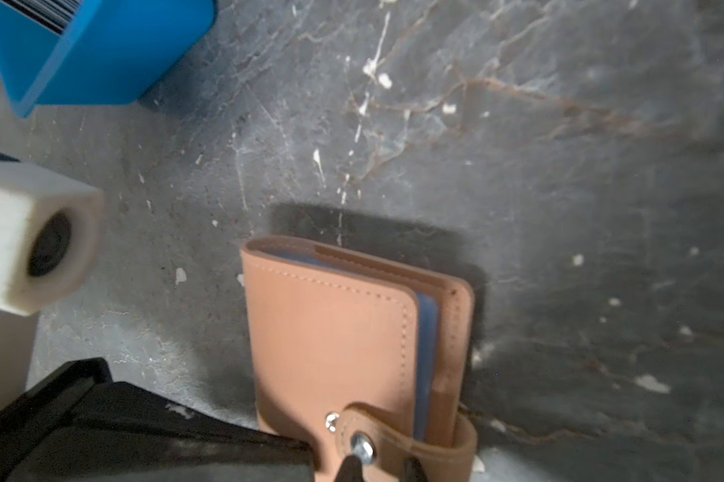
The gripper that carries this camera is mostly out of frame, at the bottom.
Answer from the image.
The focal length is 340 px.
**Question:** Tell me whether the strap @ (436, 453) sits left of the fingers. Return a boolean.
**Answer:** False

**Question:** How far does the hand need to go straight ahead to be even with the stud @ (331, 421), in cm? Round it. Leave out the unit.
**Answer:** 2

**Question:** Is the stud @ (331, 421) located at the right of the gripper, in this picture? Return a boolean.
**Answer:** False

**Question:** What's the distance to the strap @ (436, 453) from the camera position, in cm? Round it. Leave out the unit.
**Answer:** 9

